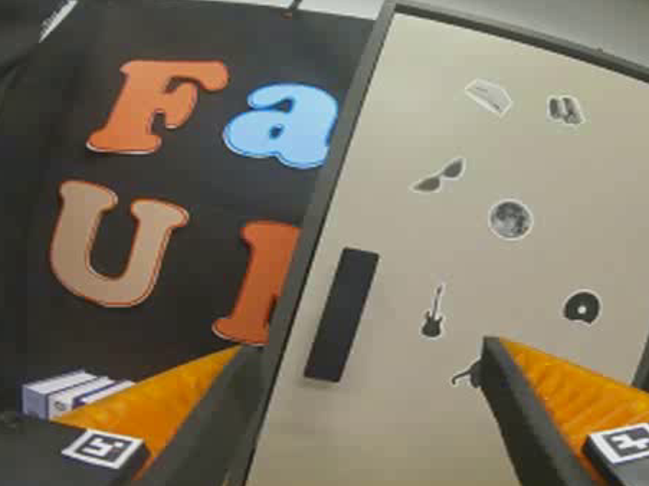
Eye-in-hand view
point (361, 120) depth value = 0.44 meters
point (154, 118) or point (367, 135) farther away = Point (154, 118)
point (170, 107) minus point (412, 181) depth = 0.52 meters
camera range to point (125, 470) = 0.08 meters
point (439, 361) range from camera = 0.41 meters
